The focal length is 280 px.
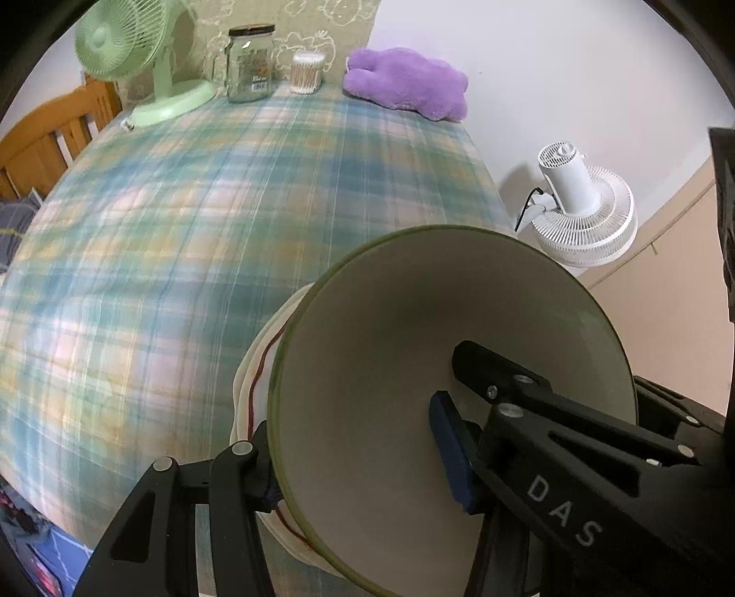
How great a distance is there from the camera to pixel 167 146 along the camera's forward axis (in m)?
0.248

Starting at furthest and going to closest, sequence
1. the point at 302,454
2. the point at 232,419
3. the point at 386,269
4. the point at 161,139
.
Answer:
the point at 161,139 → the point at 232,419 → the point at 386,269 → the point at 302,454

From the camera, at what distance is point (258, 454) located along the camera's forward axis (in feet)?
0.248

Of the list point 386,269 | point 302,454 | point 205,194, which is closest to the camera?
point 302,454

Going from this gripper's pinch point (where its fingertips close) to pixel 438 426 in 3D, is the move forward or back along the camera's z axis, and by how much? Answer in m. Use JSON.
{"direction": "back", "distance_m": 0.027}

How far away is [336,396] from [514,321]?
79mm

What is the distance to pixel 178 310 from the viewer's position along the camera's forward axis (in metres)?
0.179

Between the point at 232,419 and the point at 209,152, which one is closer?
the point at 232,419

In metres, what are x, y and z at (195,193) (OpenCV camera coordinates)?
(-0.177, -0.129, 0.226)

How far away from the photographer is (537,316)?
0.102 metres

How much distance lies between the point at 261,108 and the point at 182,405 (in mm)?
414

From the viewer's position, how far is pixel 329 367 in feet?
0.283

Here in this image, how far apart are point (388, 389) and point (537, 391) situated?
58 mm

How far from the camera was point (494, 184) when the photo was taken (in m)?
0.350

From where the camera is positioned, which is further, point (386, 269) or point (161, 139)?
point (161, 139)

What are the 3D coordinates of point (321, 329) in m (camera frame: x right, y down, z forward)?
(-0.014, 0.003, 0.080)

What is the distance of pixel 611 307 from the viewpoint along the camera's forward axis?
795 millimetres

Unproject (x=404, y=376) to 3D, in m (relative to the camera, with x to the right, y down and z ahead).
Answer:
(0.014, 0.023, 0.115)

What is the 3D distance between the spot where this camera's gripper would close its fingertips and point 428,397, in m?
0.029

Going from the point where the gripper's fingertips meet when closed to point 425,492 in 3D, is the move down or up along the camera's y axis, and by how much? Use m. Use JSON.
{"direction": "down", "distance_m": 0.035}

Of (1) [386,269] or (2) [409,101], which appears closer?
(1) [386,269]

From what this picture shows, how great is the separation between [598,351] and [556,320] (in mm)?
23

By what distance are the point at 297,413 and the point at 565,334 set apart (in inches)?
4.08

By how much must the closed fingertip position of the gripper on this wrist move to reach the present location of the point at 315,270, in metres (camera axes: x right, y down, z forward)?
(-0.043, -0.075, 0.090)

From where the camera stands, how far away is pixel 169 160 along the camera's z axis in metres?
0.238

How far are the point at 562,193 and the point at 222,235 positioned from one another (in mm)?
598

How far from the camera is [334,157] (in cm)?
28.9
